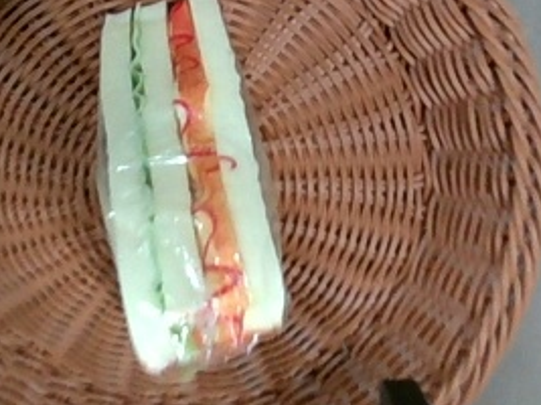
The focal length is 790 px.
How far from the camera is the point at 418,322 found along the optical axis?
0.346 meters

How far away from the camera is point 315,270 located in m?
0.350

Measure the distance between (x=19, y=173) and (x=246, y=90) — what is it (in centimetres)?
10.3

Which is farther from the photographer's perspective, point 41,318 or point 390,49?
point 41,318

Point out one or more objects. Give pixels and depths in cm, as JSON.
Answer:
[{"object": "wicker basket", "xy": [408, 144], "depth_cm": 33.7}, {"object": "sandwich", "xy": [185, 183], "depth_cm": 25.5}]

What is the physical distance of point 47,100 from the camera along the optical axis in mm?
325

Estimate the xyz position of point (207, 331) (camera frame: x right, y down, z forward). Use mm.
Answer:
(-19, 38, 240)

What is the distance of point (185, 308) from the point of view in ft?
0.781

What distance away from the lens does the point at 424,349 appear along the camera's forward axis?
339 mm

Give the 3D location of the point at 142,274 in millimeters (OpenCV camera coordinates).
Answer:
(-40, 22, 245)

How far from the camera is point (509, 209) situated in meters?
0.307

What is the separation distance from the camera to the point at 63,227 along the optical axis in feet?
1.093

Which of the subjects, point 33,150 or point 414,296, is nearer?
point 33,150

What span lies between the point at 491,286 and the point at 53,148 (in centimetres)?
18.7

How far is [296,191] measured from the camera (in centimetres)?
33.8

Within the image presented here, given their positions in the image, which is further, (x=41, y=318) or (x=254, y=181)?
(x=41, y=318)

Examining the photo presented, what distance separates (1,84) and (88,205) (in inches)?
2.48

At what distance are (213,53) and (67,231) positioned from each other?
106mm
